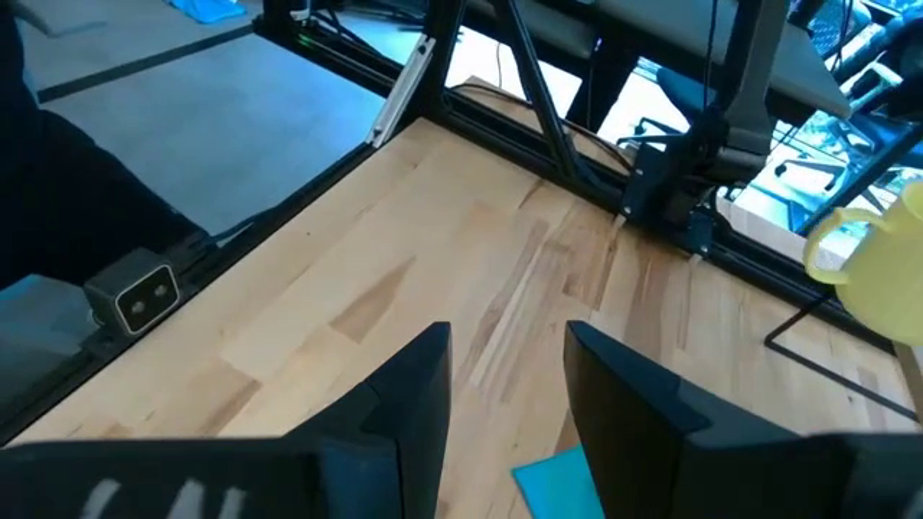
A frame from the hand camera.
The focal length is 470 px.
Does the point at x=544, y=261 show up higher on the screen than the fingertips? yes
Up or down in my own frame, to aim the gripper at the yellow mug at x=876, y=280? down
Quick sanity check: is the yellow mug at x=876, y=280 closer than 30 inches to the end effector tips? yes
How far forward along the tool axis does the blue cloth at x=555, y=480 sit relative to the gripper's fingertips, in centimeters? 18.1 centimeters
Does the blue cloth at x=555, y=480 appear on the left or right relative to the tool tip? right
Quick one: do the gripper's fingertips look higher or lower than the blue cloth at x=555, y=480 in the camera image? higher
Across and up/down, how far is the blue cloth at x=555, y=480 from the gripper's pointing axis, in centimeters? right by 5.5 centimeters, down by 23.0 centimeters
